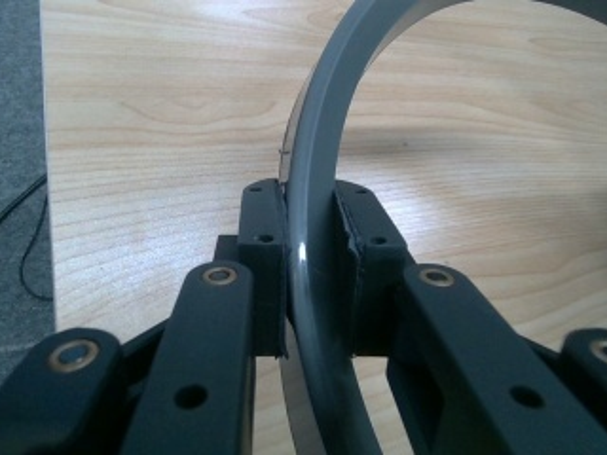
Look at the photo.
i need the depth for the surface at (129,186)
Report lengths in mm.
Approx. 178 millimeters
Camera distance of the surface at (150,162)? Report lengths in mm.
Approx. 184 millimeters
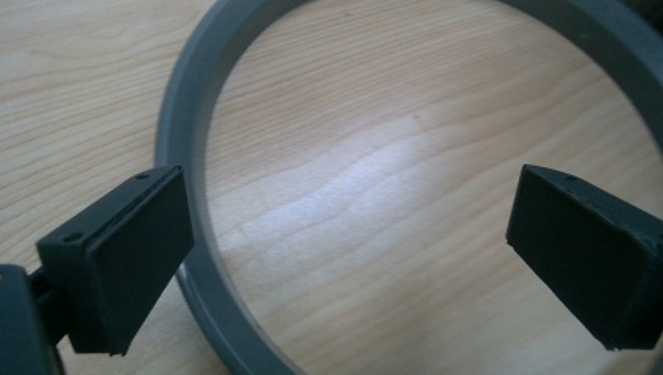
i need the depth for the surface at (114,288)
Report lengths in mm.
Approx. 61 millimeters
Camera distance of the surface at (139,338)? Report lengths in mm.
Approx. 121 millimeters
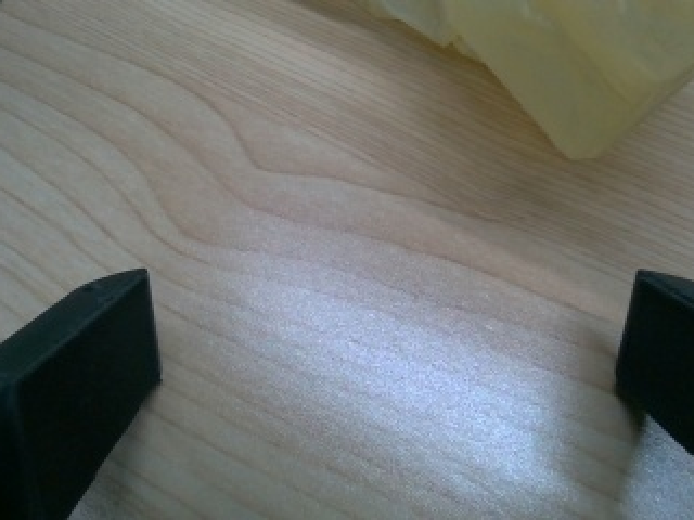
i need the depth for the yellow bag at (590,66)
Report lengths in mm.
Approx. 103 millimeters
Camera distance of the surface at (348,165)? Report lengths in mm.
Approx. 122 millimeters
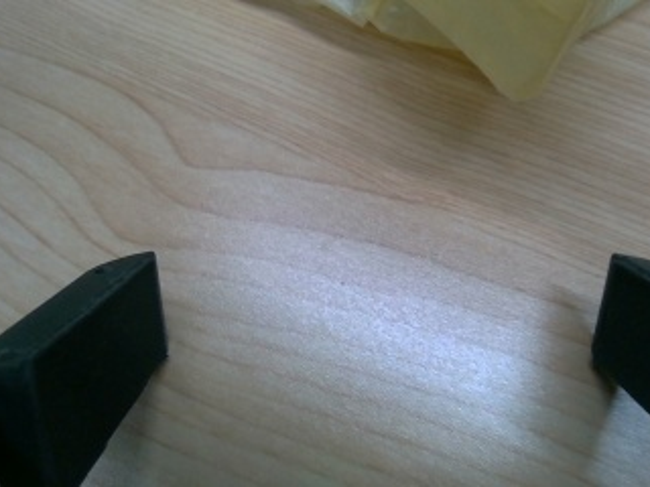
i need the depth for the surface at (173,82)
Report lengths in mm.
Approx. 129 millimeters
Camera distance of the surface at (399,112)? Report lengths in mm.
Approx. 123 millimeters
